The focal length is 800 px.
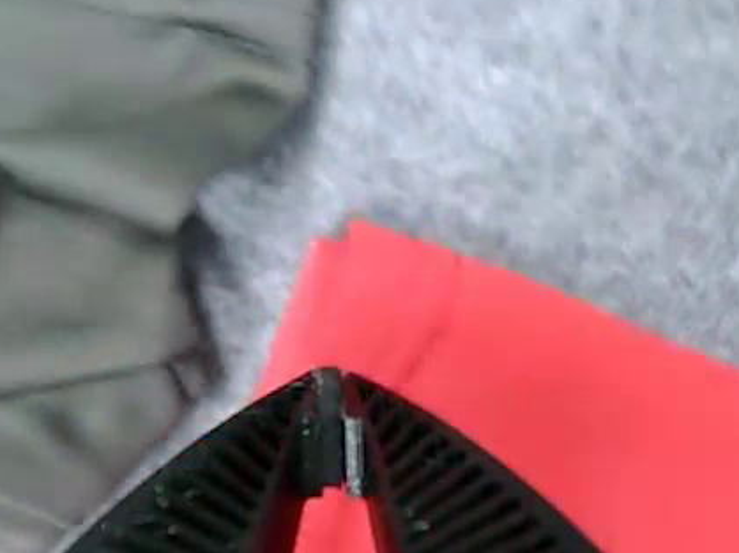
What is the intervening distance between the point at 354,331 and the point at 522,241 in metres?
0.033

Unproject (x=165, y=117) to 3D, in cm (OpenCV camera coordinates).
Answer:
(-3.1, -2.4, 12.3)

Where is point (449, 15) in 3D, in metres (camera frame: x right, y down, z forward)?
(0.013, -0.042, 0.128)

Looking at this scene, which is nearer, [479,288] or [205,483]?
[205,483]

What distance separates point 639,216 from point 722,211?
0.049 feet

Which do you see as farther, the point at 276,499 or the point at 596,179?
the point at 596,179

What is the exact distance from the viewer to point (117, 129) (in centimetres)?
11.8

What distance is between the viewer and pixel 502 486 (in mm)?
98

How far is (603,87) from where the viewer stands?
0.134m

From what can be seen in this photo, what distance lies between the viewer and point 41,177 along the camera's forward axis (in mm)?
114

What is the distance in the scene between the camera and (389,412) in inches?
4.60

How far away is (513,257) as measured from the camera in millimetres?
140

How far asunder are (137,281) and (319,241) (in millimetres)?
31

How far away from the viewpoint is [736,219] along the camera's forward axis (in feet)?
0.465

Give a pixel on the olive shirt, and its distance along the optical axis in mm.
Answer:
(7, 202), 116 mm

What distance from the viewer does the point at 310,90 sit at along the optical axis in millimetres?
130

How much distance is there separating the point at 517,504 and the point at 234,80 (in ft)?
0.247
